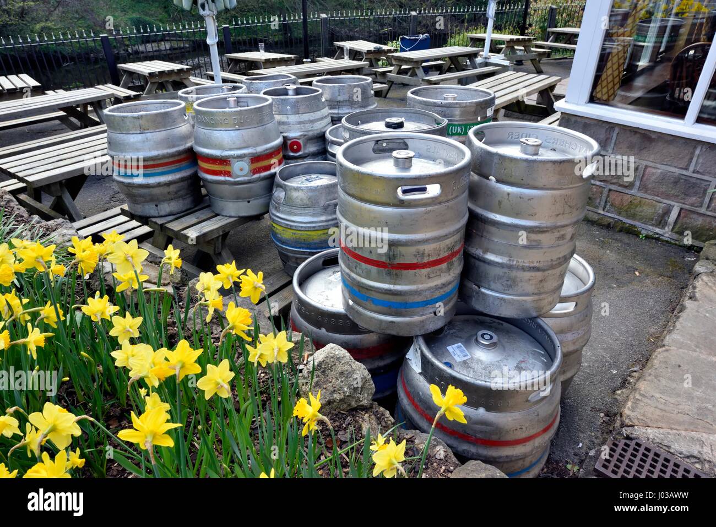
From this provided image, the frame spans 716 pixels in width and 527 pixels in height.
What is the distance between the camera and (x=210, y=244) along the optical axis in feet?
11.1

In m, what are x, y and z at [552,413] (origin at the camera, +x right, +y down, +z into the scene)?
(0.81, 0.63, 1.96)

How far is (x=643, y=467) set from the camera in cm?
204

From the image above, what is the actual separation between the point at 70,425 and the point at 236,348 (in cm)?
84

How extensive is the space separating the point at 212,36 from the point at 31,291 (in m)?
3.35

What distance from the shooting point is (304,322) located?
2.28 meters

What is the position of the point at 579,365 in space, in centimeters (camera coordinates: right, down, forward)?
(114, 53, 243)

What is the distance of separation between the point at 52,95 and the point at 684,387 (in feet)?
23.3

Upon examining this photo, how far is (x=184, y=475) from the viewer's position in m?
1.21

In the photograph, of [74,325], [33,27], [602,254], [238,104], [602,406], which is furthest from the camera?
[33,27]

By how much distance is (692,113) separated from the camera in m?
3.61

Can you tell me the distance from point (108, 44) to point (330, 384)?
7.68 meters

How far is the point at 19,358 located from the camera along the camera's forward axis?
5.20 feet

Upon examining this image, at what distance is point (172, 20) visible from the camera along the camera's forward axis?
1482cm

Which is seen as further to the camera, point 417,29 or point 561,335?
point 417,29

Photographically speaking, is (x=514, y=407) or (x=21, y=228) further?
(x=21, y=228)

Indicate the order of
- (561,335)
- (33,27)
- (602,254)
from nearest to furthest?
(561,335), (602,254), (33,27)

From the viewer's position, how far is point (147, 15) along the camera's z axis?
1471 centimetres

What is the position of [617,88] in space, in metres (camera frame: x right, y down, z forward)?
(2.22, -1.50, 4.02)

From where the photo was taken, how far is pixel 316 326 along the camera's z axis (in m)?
2.23

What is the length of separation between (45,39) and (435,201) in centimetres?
904

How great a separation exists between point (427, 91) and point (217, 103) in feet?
4.68

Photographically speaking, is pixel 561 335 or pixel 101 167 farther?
pixel 101 167
